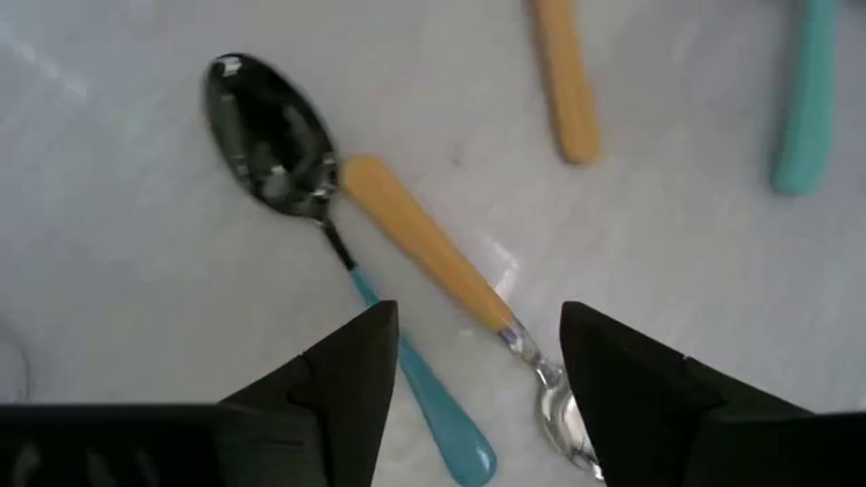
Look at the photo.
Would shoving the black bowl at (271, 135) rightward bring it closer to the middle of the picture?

Yes

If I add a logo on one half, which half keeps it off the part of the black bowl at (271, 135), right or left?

Right

